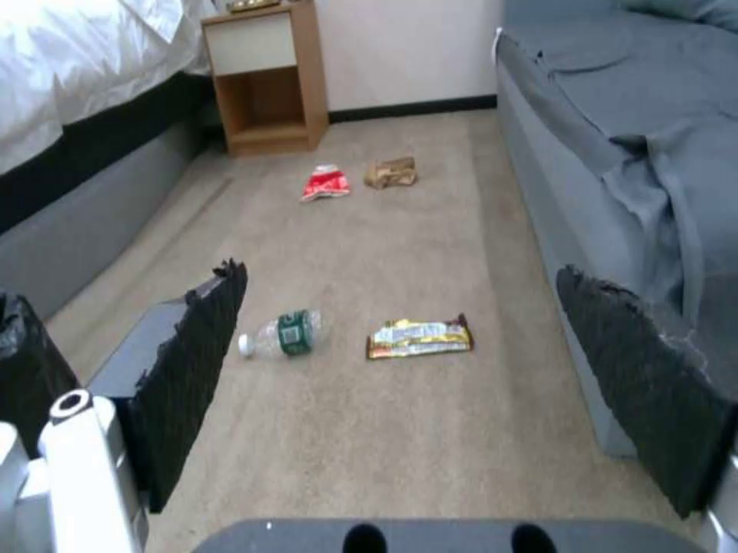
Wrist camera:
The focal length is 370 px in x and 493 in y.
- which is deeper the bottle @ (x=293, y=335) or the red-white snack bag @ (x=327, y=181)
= red-white snack bag
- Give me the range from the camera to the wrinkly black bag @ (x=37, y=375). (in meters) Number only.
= 0.45
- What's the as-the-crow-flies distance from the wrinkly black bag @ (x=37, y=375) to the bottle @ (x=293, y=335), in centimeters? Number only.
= 39
